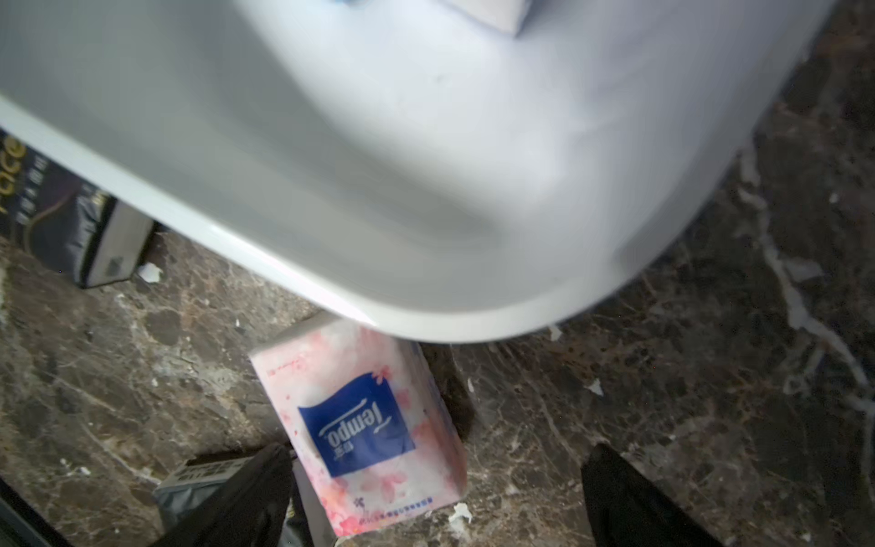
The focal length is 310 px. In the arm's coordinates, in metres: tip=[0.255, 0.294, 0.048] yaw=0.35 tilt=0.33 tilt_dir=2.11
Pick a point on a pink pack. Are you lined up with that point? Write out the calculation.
Pink pack: pixel (363, 426)
Going straight down, the gripper lands at: (436, 436)
Gap right in the image ≈ -0.025 m
Gap up in the image ≈ 0.004 m
Image right, in the arm's axes = (cos(yaw), sin(yaw)) = (cos(0.35), sin(0.35)) = (0.939, 0.343)
Image up, in the arm's axes = (-sin(yaw), cos(yaw)) = (-0.343, 0.939)
Move = gap right * image right + gap up * image up = -0.025 * (0.939, 0.343) + 0.004 * (-0.343, 0.939) = (-0.025, -0.005) m
New position = tip + move = (0.255, 0.294) + (-0.025, -0.005) = (0.230, 0.289) m
Length of the move = sqrt((-0.025)^2 + (-0.005)^2) = 0.025 m
Lined up (within 0.02 m)? 0.025 >= 0.02, so no
